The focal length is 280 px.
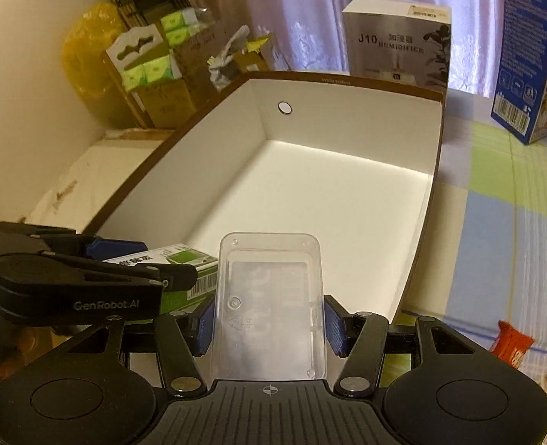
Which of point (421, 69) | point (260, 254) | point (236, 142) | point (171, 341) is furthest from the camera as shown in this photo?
point (236, 142)

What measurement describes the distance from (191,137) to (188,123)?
0.016m

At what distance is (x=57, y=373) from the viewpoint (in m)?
0.047

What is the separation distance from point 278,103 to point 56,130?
1325 millimetres

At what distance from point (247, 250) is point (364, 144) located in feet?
0.824

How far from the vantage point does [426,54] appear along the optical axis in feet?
0.822

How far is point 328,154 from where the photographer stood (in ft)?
1.191

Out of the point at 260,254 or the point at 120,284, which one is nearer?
the point at 120,284

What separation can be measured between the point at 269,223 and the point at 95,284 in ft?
0.746

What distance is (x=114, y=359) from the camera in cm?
6.0

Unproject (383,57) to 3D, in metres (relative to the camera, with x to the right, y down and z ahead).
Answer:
(0.130, -0.196, 0.285)

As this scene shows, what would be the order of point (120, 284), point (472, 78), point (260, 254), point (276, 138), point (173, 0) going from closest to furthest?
point (120, 284), point (260, 254), point (276, 138), point (472, 78), point (173, 0)

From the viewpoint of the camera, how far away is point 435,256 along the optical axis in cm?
24.7

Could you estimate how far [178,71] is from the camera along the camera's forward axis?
2.756 ft

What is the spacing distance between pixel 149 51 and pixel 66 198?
732 millimetres

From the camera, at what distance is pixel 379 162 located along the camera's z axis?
335mm

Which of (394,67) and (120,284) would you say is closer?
(120,284)

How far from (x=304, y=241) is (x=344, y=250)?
149mm

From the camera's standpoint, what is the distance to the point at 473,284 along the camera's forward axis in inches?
8.59

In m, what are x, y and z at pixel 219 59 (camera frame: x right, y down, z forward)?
(-0.186, -0.573, 0.883)

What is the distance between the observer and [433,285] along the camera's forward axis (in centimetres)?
23.0

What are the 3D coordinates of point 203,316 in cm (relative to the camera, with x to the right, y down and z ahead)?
(-2.7, 3.6, 10.5)

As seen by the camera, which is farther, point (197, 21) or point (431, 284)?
point (197, 21)
